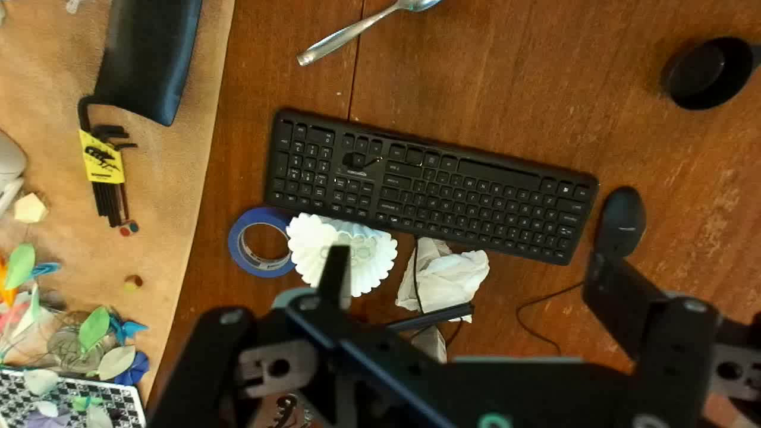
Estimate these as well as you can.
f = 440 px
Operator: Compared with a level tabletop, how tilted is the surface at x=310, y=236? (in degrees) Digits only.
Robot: 20
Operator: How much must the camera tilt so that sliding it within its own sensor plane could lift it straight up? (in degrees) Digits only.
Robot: 65
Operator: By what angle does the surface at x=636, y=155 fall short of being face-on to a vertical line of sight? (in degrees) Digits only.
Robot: 0
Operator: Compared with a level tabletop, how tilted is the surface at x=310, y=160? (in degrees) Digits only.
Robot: 3
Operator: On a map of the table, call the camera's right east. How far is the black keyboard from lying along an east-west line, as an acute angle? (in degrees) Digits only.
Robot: 12
